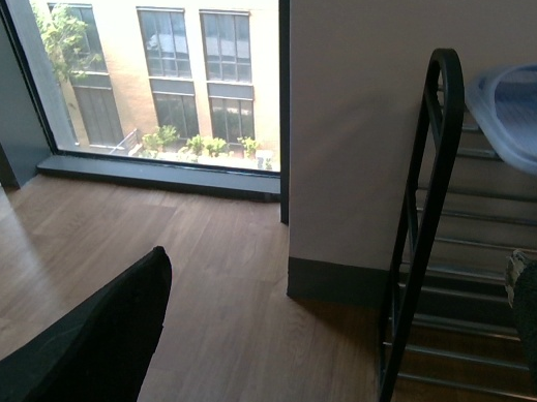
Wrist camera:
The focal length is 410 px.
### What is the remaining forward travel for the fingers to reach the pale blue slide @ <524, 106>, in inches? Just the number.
12.9

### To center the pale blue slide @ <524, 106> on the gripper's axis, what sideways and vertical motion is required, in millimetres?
right 227, down 82

